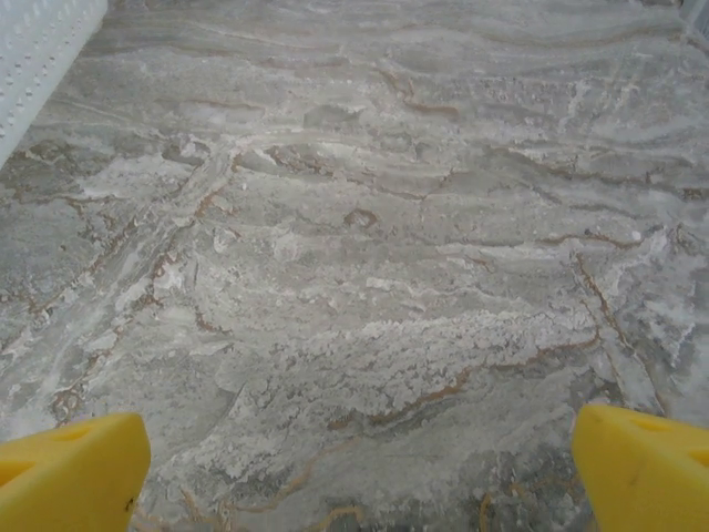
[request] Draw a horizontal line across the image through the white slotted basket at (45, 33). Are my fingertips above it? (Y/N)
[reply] N
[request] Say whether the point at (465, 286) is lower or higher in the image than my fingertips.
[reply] higher
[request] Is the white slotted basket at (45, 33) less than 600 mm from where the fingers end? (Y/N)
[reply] Y
